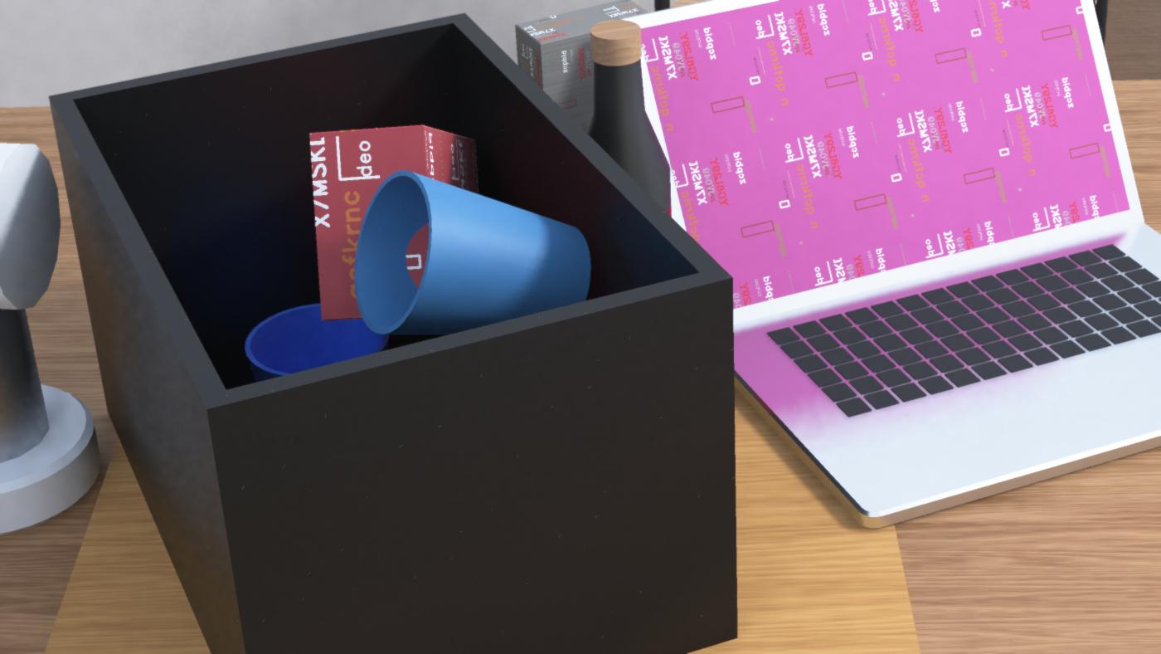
Where along the depth axis is the cup seen at <464, 260>, counting from the camera (metres)?

The depth is 1.11 m.

Taking depth into account, what's the distance between the surface at <285, 71> and the surface at <1047, 270> (metres)?

Roughly 0.53 m.

how about the laptop seen at <917, 236>, is it farther than 2 m from the camera
Write 1 for yes and 0 for no.

0

Is the distance from the camera to the surface at <1047, 270> smaller than the distance from the camera to the surface at <334, 596>? Write 1 for yes and 0 for no.

0

Q: distance between the cup seen at <464, 260> and the laptop seen at <917, 236> (metres)?

Close to 0.45 m.

Work out how far the surface at <968, 123> is from the camera's viewpoint. Answer in metres.

1.48 m, roughly.

